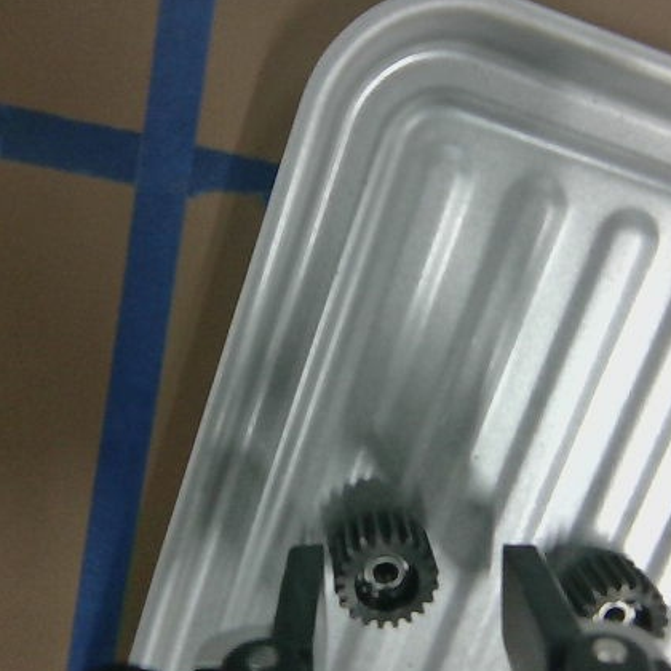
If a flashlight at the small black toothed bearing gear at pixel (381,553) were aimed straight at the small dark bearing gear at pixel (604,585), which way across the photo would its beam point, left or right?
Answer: right
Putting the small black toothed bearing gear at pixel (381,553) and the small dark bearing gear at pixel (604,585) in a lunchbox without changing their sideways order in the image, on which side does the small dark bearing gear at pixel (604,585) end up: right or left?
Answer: right
